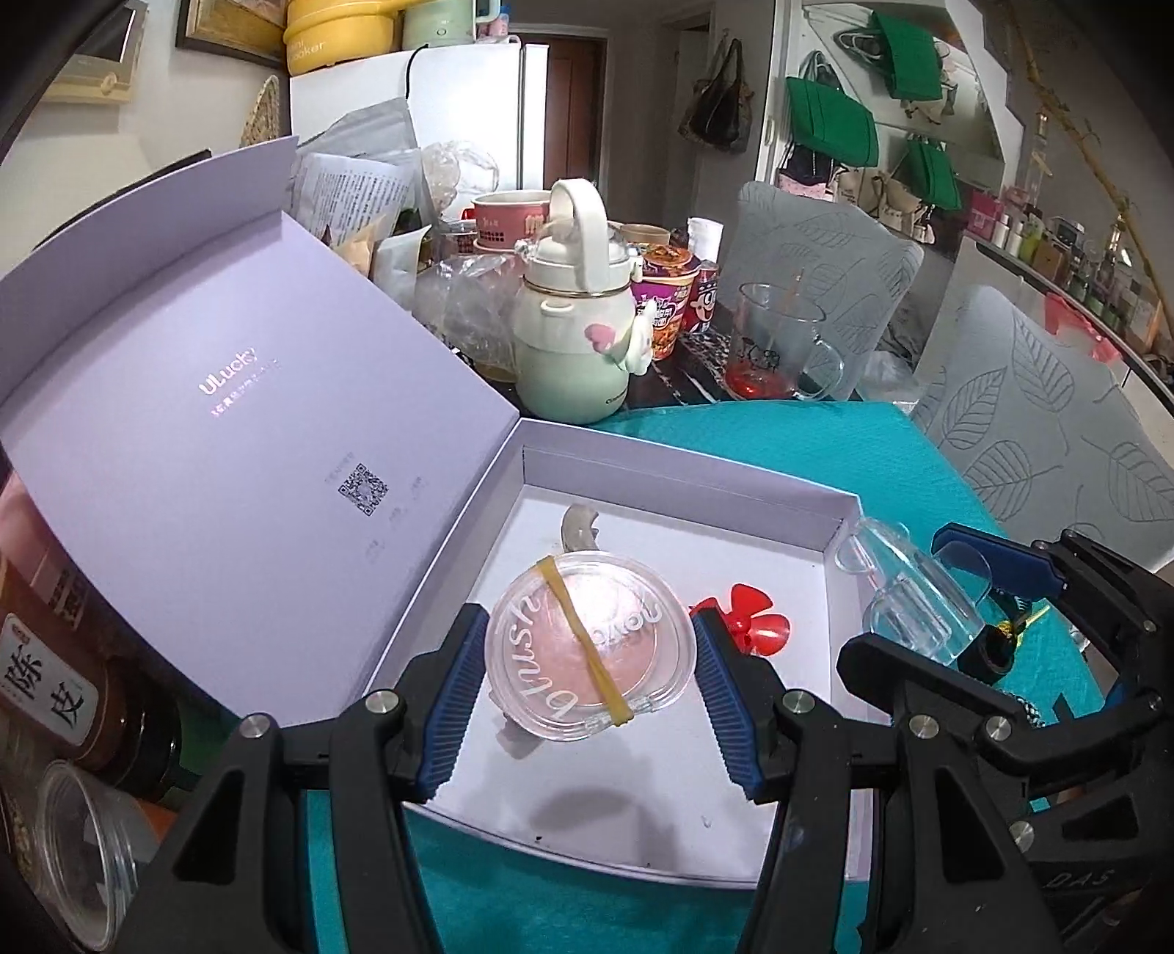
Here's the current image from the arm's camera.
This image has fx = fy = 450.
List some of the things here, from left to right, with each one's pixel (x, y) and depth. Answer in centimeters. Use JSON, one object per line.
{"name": "lavender cardboard box", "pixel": [290, 489], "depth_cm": 15.9}
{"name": "clear plastic container", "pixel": [539, 676], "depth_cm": 10.5}
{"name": "red plastic propeller", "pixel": [753, 629], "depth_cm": 20.8}
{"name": "glass mug", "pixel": [775, 338], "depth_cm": 35.5}
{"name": "black handbag", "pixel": [807, 167], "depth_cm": 131.6}
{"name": "gray patterned chair", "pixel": [851, 265], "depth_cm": 59.6}

